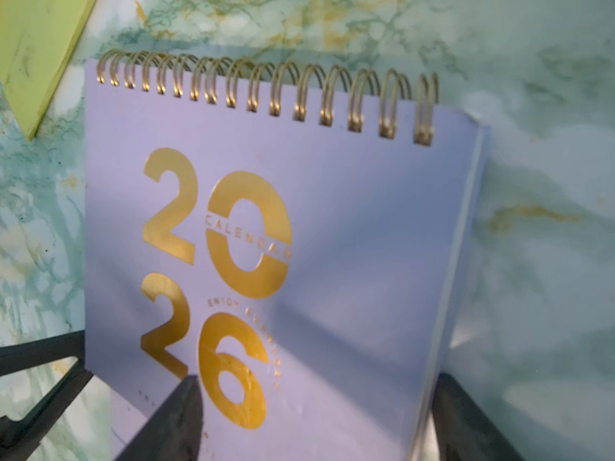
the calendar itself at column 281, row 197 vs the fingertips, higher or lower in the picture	higher
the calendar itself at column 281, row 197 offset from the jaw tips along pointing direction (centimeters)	2.8
